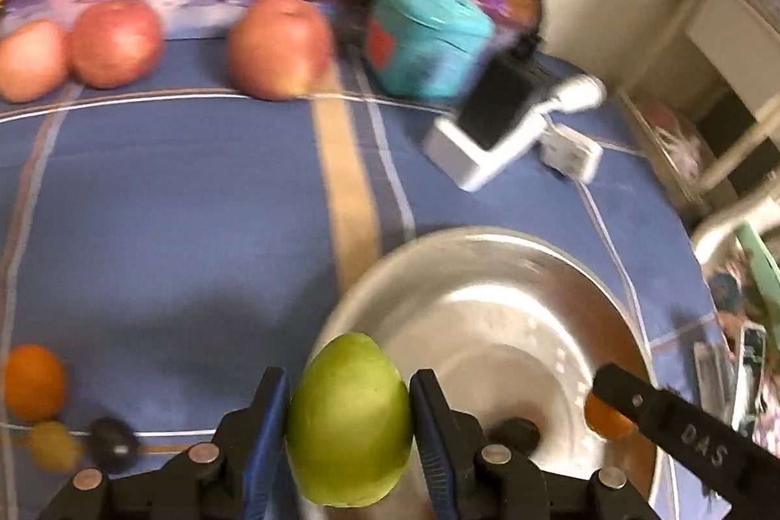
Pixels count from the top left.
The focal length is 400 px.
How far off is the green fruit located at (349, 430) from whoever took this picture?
94 mm
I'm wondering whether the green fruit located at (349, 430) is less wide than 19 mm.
Nope
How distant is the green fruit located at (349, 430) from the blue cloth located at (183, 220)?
161 mm
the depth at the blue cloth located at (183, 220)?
207 mm
